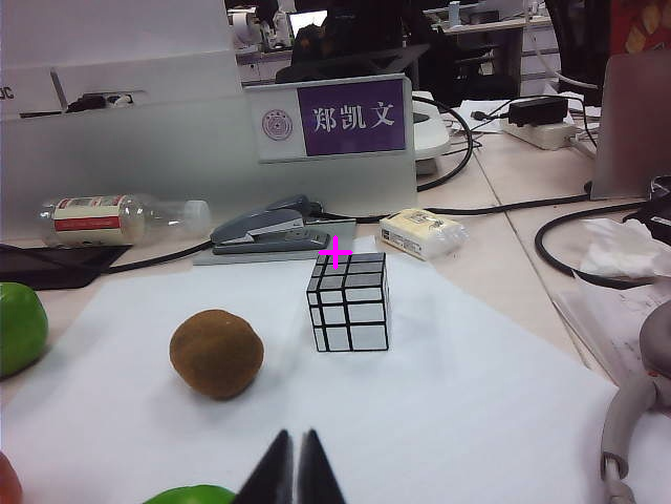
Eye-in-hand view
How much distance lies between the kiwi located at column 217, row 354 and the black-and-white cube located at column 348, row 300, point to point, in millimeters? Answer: ~100 mm
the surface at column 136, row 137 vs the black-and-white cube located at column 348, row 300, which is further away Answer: The surface at column 136, row 137
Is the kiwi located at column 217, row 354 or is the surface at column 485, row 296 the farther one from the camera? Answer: The surface at column 485, row 296
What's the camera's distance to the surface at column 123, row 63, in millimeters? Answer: ~706 mm
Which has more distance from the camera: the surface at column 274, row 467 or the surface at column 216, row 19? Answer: The surface at column 216, row 19
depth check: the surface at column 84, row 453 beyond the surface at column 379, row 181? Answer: No
